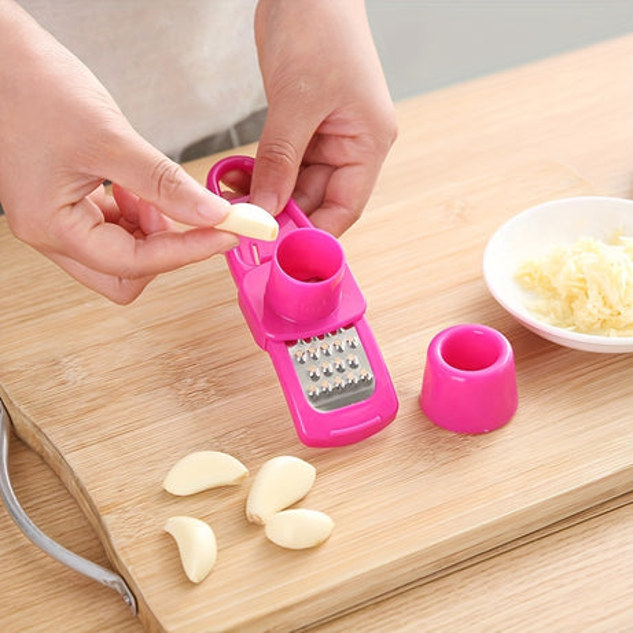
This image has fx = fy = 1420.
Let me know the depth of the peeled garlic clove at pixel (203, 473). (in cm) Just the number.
52

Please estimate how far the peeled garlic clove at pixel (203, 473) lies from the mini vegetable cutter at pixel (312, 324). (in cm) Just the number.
7

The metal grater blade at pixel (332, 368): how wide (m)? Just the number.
0.03

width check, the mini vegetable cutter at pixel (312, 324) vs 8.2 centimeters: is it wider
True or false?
false

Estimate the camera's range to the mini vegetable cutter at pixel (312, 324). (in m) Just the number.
0.54

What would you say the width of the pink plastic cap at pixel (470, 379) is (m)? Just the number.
0.04

